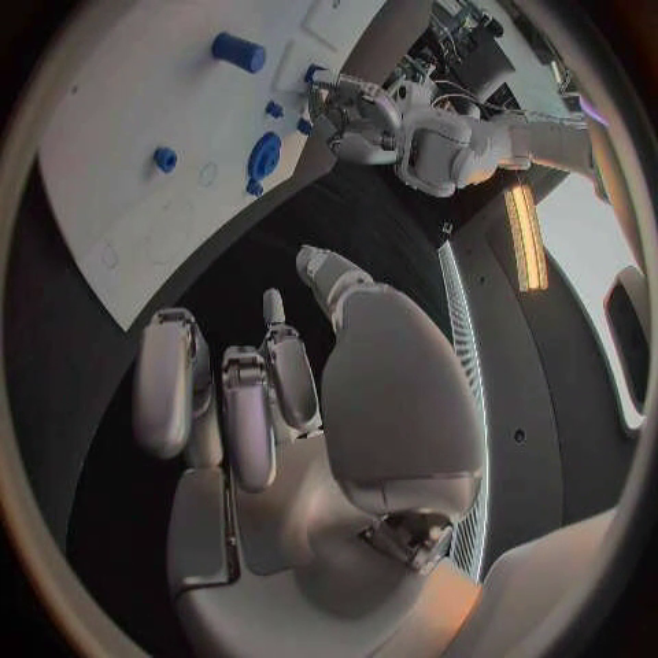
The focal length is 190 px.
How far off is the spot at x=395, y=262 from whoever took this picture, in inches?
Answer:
61 in or so.
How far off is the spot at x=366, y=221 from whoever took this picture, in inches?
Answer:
59 in or so.
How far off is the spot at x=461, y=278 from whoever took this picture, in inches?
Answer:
76 in or so.
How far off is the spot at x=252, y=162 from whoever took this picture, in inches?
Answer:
8 in or so.
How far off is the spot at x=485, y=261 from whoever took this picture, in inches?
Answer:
65 in or so.
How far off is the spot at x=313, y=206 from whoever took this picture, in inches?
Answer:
46 in or so.
